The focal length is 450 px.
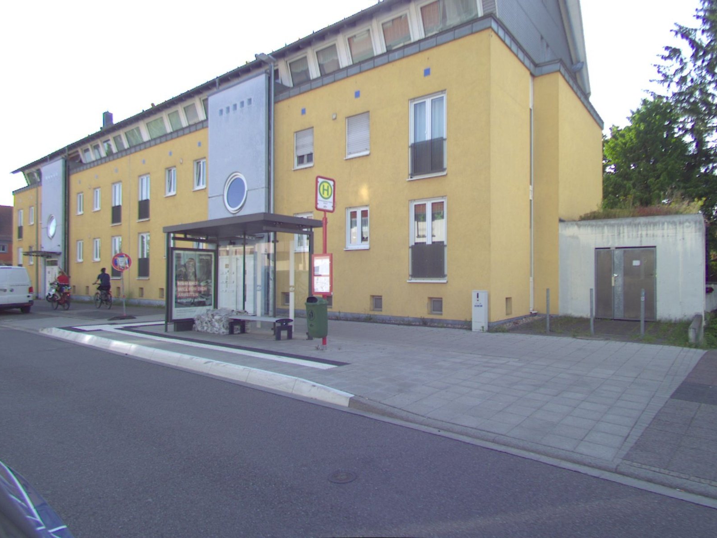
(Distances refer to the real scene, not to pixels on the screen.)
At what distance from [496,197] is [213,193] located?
11.3 meters

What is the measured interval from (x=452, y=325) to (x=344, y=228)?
15.1ft

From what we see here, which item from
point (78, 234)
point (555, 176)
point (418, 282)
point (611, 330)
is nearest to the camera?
point (611, 330)

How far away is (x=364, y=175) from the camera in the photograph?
44.4ft

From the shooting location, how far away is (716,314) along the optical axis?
1181 cm

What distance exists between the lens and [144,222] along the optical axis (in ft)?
72.9

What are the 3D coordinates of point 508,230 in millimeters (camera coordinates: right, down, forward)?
(4039, -997, 11834)

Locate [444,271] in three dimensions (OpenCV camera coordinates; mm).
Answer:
(2302, 60, 11792)

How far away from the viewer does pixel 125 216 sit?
2350cm

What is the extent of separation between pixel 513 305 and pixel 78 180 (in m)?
26.8

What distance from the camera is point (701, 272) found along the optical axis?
11.0m

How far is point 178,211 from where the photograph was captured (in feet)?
66.6

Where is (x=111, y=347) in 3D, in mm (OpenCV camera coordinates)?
(-5156, 1590, 9588)

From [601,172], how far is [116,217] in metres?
23.8

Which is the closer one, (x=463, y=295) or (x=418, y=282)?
(x=463, y=295)

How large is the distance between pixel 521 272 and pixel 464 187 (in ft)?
10.3

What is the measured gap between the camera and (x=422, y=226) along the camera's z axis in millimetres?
12544

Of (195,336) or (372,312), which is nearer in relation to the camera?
(195,336)

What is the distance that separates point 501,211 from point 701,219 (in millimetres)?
5033

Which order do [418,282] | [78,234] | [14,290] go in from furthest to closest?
[78,234] → [14,290] → [418,282]

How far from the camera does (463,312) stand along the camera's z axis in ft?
37.3

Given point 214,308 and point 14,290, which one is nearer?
point 214,308

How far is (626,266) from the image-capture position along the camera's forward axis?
12063 mm
